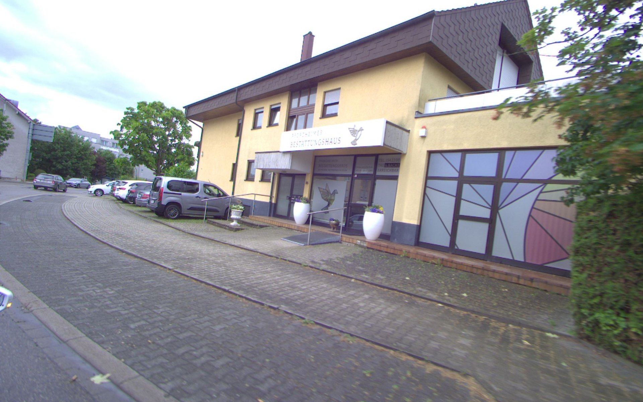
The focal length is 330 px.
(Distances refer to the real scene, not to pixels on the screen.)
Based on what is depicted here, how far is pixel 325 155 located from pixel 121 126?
29914mm

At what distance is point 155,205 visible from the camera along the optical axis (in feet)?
47.4

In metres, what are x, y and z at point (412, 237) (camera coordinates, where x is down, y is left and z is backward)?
(0.80, -2.79, -10.27)

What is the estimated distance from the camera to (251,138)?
1856 cm

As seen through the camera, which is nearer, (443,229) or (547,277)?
(547,277)

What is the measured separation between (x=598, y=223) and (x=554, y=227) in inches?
162

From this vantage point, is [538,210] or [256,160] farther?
[256,160]

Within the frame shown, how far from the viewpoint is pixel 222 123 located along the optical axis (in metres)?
23.4

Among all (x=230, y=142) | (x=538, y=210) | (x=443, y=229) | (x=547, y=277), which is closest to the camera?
(x=547, y=277)

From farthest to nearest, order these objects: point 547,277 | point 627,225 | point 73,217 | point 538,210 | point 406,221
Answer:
point 73,217 > point 406,221 > point 538,210 > point 547,277 > point 627,225

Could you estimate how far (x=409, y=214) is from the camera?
1050 centimetres

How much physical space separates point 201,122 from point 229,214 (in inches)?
585

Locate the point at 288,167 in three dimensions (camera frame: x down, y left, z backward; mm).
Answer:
(-1646, 1390, -13347)

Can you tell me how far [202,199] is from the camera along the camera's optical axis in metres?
15.3

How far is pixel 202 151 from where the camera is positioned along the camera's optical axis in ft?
84.3

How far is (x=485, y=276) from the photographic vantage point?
7.37 m

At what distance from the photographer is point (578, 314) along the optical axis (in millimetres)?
4406

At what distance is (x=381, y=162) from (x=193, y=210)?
28.9 ft

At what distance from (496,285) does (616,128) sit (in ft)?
15.2

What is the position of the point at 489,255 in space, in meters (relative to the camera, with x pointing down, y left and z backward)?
(1.15, -4.38, -8.71)

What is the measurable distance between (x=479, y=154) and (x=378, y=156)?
3.51 metres

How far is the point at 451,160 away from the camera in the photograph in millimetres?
9806

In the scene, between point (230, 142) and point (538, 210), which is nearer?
point (538, 210)
